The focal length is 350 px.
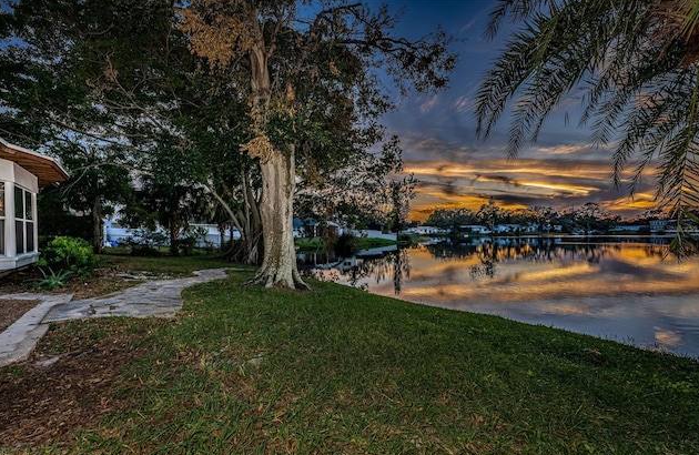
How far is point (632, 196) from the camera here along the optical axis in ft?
17.4

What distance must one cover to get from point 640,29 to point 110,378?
6.75 metres

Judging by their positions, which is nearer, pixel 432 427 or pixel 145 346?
pixel 432 427

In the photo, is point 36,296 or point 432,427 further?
point 36,296

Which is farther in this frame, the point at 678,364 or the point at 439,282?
the point at 439,282

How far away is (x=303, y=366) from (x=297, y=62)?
25.8 ft

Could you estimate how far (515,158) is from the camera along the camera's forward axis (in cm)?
538

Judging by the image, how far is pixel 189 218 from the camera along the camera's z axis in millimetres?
25652

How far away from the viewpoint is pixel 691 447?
2718 mm

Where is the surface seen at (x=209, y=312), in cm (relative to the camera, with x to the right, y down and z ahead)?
(-234, 142, 584)

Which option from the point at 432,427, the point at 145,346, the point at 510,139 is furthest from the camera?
the point at 510,139

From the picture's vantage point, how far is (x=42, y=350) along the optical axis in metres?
4.16

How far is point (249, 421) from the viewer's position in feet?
9.11

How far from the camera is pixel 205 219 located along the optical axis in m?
27.9

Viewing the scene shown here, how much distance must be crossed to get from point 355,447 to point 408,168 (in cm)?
1661

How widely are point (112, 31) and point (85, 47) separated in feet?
4.61

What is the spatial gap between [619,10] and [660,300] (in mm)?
16067

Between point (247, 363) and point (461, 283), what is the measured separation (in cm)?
1711

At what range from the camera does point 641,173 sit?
17.0 feet

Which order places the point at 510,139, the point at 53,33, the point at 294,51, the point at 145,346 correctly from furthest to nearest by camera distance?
1. the point at 53,33
2. the point at 294,51
3. the point at 510,139
4. the point at 145,346

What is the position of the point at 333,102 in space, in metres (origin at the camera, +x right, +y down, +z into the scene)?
(-0.48, -3.71, 10.39)

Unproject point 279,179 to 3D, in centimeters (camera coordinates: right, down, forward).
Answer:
(-179, -123, 889)

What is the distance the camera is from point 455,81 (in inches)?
416
